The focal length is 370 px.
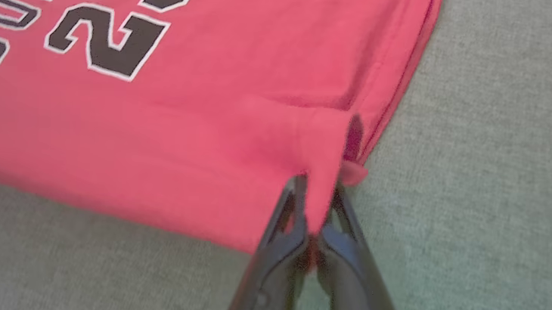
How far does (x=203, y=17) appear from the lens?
21.9 cm

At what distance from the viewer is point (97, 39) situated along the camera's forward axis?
0.753 feet

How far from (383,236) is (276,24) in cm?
12.7

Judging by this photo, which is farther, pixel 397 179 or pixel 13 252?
pixel 13 252

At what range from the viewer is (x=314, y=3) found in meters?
0.21

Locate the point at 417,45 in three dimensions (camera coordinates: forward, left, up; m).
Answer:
(0.186, -0.073, 0.057)

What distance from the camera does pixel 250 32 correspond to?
0.681 ft

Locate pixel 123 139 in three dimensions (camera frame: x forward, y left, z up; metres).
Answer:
(0.186, 0.073, 0.007)

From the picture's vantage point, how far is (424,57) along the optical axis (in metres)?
0.18

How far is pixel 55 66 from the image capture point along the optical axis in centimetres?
22.8

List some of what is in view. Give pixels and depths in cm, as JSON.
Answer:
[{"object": "garment", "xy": [125, 28], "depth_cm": 22.7}]

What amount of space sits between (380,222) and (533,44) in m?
0.12

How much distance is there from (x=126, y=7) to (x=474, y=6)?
0.668 ft

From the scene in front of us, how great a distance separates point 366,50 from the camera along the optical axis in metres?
0.19

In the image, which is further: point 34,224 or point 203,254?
point 34,224

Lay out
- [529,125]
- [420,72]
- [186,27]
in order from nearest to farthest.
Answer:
[529,125]
[420,72]
[186,27]

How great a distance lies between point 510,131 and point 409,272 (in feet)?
0.26

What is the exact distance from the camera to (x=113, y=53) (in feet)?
0.72
